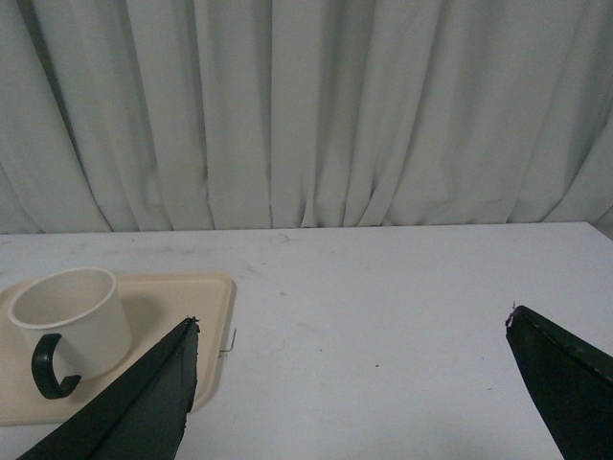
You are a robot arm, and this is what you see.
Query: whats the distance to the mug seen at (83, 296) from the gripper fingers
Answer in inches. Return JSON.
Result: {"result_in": 16.7}
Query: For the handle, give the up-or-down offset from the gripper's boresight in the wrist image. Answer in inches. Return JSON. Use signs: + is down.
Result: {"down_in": 7.5}
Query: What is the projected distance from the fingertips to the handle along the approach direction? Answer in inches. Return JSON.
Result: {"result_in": 5.5}
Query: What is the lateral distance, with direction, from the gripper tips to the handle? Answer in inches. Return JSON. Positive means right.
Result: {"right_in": -9.0}
